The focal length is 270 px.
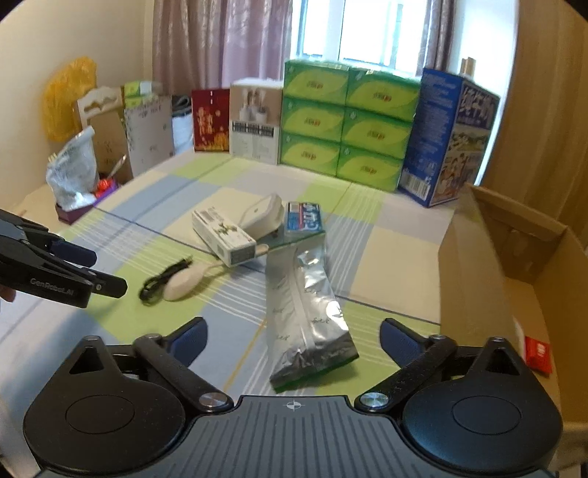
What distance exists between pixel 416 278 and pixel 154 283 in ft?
1.107

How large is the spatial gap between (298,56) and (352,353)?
157.9 centimetres

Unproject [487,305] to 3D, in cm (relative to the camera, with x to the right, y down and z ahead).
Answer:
(15.7, 4.2, 18.0)

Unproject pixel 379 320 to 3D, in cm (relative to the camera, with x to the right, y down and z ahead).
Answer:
(9.9, 7.5, 29.7)

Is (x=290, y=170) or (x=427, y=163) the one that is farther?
(x=290, y=170)

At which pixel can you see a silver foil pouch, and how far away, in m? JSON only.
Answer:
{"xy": [305, 313], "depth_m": 0.239}

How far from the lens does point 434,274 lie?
0.360m

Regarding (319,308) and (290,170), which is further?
(290,170)

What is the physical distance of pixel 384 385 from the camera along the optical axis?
63 millimetres

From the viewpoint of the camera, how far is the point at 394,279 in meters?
0.349

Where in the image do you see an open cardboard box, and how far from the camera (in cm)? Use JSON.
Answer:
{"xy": [478, 265], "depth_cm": 22.1}

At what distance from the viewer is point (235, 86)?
51.3cm

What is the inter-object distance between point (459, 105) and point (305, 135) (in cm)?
31.6

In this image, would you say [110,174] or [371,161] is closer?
[371,161]

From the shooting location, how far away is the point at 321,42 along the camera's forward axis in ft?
4.093

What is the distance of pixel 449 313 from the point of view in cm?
27.0

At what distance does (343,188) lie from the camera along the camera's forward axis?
0.537m

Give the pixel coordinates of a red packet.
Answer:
[538,355]

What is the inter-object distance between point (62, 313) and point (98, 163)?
108.9 centimetres

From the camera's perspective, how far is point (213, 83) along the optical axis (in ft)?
4.415
